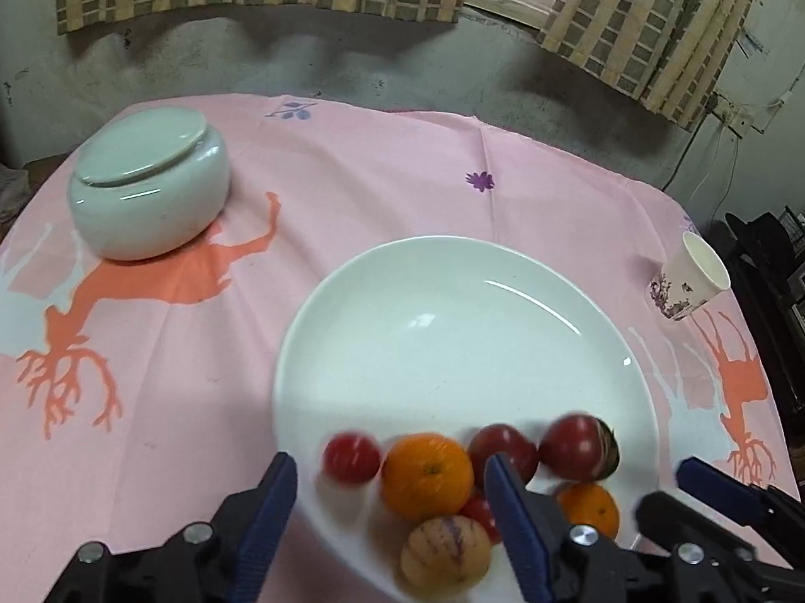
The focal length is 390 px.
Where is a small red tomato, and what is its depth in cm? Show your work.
Position in the image: (352, 458)
Edge pixels: (323, 458), (381, 458)
Apparent size = 381 - 323 = 58 px
Real size ≈ 2.8 cm
Distance from the camera = focal length × real size / apparent size = 390 × 2.8 / 58 = 18.8 cm
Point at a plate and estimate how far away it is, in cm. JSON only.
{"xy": [439, 333], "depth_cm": 26.1}
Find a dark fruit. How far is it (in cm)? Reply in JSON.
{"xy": [496, 438], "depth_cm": 19.2}
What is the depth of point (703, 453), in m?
0.26
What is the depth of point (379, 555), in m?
0.17
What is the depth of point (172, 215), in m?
0.23
